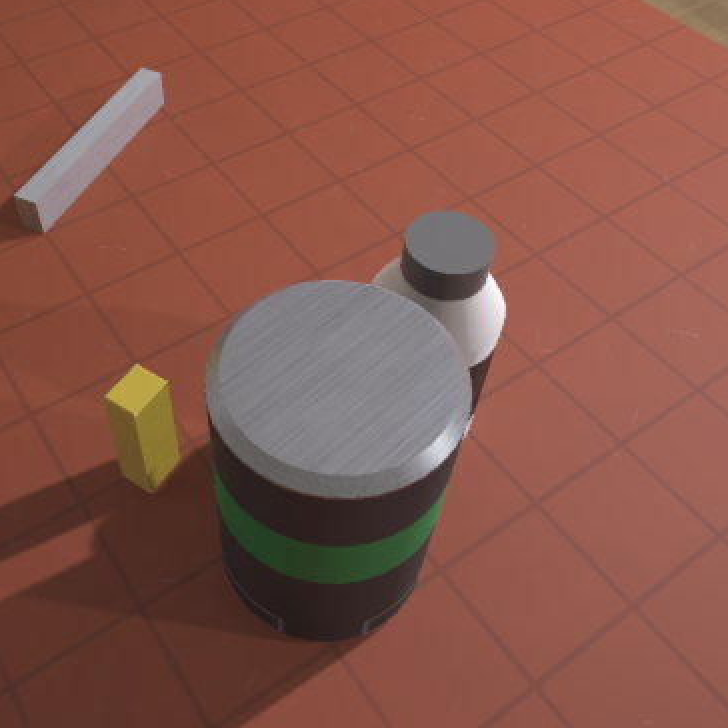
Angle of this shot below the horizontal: 53 degrees
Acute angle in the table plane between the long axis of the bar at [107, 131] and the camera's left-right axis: 69 degrees
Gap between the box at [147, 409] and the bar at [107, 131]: 13.8cm
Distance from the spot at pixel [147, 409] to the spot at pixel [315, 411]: 9.0cm
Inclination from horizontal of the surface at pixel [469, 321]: 60 degrees
